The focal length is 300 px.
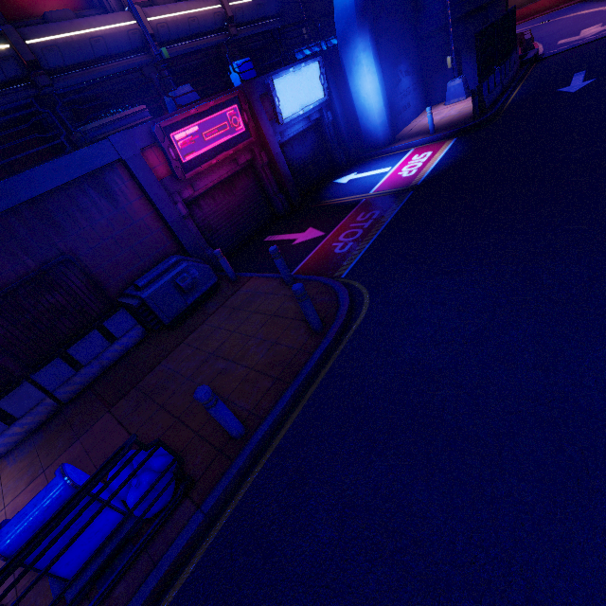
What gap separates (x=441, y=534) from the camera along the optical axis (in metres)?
2.96

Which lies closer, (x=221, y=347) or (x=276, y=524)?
(x=276, y=524)

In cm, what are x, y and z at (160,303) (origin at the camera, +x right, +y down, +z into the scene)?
(-376, 1, 799)

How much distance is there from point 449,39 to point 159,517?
74.3 ft

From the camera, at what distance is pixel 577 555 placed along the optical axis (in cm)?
252

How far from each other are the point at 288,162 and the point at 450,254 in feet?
32.6

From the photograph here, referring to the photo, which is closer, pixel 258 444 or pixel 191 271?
pixel 258 444

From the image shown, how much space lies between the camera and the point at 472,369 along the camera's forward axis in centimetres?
417

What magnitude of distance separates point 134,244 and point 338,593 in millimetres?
9194

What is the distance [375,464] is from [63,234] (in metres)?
8.85

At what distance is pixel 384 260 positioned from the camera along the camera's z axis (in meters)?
7.22

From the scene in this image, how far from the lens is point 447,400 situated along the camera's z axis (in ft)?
13.1

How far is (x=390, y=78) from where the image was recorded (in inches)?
589

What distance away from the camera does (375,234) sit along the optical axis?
27.8ft

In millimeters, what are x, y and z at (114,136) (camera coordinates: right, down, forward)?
(-5002, -4400, 8023)

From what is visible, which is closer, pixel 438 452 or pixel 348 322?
pixel 438 452

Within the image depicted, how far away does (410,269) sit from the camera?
6547mm

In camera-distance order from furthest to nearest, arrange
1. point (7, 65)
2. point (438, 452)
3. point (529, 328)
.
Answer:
point (7, 65)
point (529, 328)
point (438, 452)

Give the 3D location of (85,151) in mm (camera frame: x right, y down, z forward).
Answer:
(-5480, -3808, 7641)

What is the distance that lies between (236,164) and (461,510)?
1217 cm

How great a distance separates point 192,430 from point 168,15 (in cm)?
1775

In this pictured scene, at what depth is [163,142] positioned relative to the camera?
870cm

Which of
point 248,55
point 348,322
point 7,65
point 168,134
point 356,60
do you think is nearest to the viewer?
point 348,322
